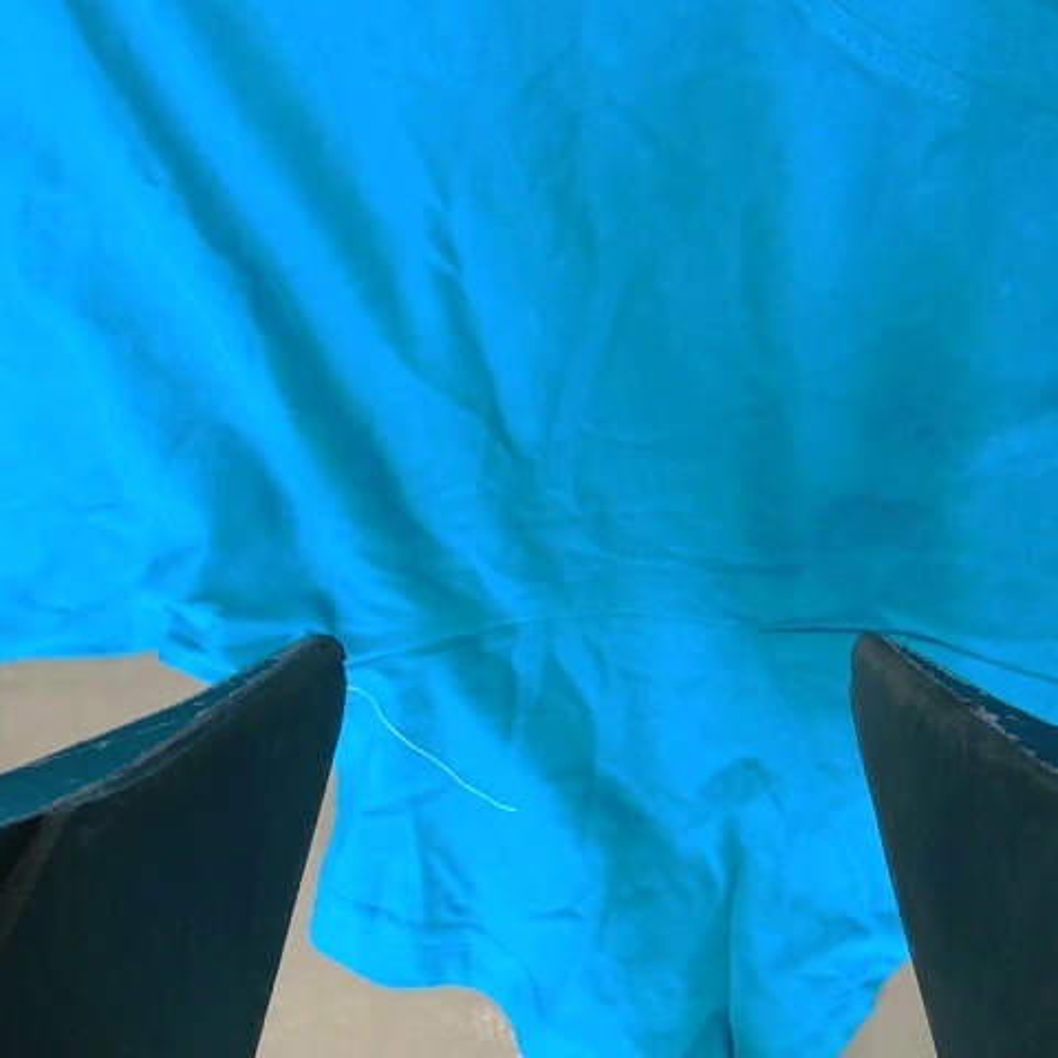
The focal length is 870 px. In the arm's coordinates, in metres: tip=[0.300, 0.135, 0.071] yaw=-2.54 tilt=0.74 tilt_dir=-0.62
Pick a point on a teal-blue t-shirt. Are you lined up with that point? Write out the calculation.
Teal-blue t-shirt: at (596, 358)
Spot straight below the gripper: (668, 583)
Error right in the image ≈ -0.017 m
Error up in the image ≈ 0.052 m
Image right, in the arm's axes = (cos(yaw), sin(yaw)) = (cos(-2.54), sin(-2.54)) = (-0.824, -0.566)
Image up, in the arm's axes = (-sin(yaw), cos(yaw)) = (0.566, -0.824)
Move = error right × image right + error up × image up = -0.017 × (-0.824, -0.566) + 0.052 × (0.566, -0.824) = (0.043, -0.033) m
New position = tip + move = (0.300, 0.135) + (0.043, -0.033) = (0.343, 0.102) m
Distance to move = √(0.043² + (-0.033)²) = 0.054 m
Lined up (within 0.02 m)? 0.054 ≥ 0.02, so no
